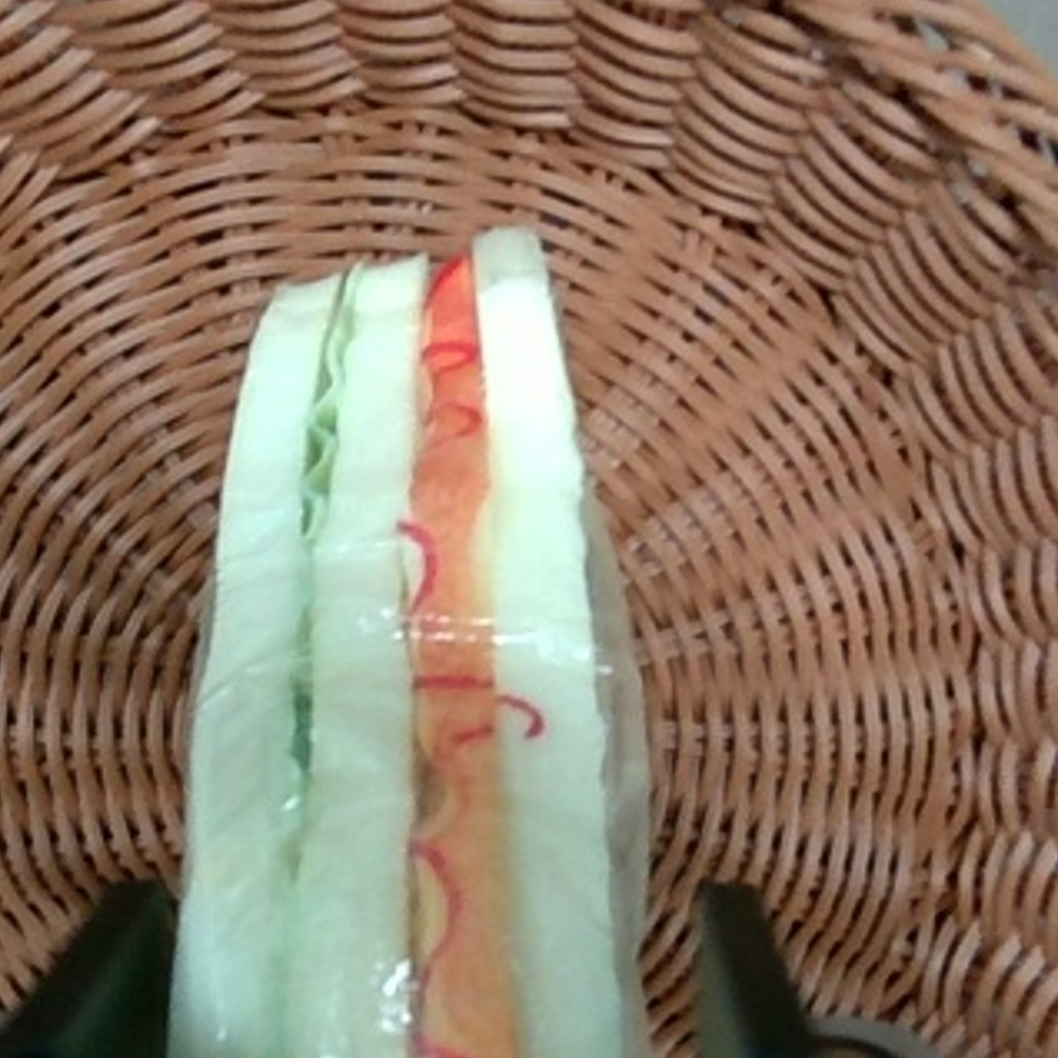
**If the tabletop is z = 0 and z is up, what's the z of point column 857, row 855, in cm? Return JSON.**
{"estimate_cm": 1.6}

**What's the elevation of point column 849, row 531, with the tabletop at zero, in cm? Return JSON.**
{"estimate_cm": 1.5}

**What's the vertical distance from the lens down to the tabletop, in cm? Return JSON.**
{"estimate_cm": 24.6}

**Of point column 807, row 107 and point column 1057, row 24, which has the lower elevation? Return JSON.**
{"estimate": "point column 1057, row 24"}

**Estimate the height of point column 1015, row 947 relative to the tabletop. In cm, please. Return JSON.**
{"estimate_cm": 3.0}

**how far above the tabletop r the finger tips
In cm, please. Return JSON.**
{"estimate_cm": 8.8}

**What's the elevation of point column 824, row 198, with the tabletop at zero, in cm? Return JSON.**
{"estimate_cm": 3.1}

